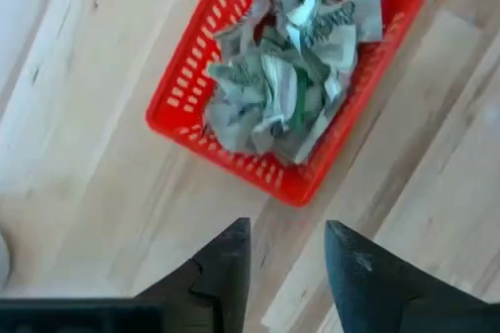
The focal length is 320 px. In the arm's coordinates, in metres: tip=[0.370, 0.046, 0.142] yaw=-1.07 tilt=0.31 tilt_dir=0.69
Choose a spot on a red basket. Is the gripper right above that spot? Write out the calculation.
Red basket: pixel (290, 182)
Going straight down, the gripper lands at: (288, 206)
Offset right in the picture: about 0.001 m
Offset up in the picture: about 0.014 m
Picture right, in the arm's axes = (cos(yaw), sin(yaw)) = (cos(-1.07), sin(-1.07)) = (0.480, -0.877)
Picture up, in the arm's axes = (-sin(yaw), cos(yaw)) = (0.877, 0.480)
Move = offset right * picture right + offset up * picture up = 0.001 * (0.480, -0.877) + 0.014 * (0.877, 0.480) = (0.013, 0.006) m
Goal = tip + move = (0.370, 0.046) + (0.013, 0.006) = (0.383, 0.052) m
Length of the move = sqrt(0.013^2 + 0.006^2) = 0.014 m
Lined up (within 0.02 m)? 0.014 < 0.02, so yes
